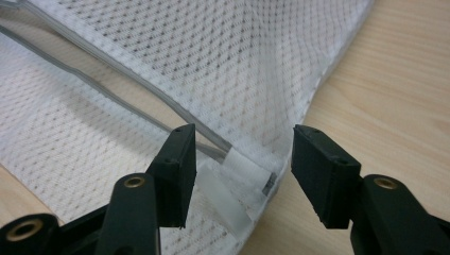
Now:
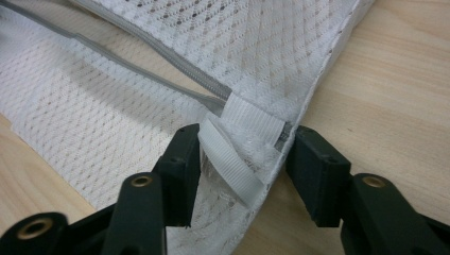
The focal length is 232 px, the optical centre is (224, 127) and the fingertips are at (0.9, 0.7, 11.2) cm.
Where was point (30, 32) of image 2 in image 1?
[16, 55]
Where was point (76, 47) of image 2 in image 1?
[76, 82]
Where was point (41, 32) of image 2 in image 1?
[30, 57]
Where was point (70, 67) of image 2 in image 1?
[67, 100]
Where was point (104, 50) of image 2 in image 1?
[100, 86]
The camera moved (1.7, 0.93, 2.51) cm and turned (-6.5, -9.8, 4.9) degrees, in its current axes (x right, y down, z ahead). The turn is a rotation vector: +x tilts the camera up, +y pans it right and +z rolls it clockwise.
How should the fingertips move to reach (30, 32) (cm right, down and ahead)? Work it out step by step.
Match in image 1: (16, 55)
Lens distortion: small
Without the rotation = (16, 55) rotated by (6.5, 9.8, -4.9) degrees = (67, 51)
Parallax in x = 67 − 30 = 37 px
Pixels from centre = 67 − 224 = -157 px
Depth = (focal length × move right − pixels from centre × move ahead) / parallax = (232 × 1.7 − (-157) × 2.51) / 37 = (394.4 − (-394.07)) / 37 = 788.47 / 37 = 21.3 cm
Right of the camera ≈ -18.1 cm
Down from the camera ≈ -8.8 cm
From the fingertips = (right, down, depth) − fingertips = (-18.1, -8.8, 21.3) − (0.9, 0.7, 11.2) = (-19.0, -9.5, 10.1) cm
Between the fingers? no
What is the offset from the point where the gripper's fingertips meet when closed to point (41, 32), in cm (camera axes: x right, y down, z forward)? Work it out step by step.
Match in image 1: (30, 57)
Lens distortion: small
Without the rotation = (30, 57) rotated by (6.5, 9.8, -4.9) degrees = (79, 52)
Parallax in x = 79 − 41 = 38 px
Pixels from centre = 79 − 224 = -145 px
Depth = (focal length × move right − pixels from centre × move ahead) / parallax = (232 × 1.7 − (-145) × 2.51) / 38 = (394.4 − (-363.95)) / 38 = 758.35 / 38 = 20.0 cm
Right of the camera ≈ -16.0 cm
Down from the camera ≈ -8.2 cm
From the fingertips = (right, down, depth) − fingertips = (-16.0, -8.2, 20.0) − (0.9, 0.7, 11.2) = (-16.9, -8.9, 8.8) cm
Between the fingers? no
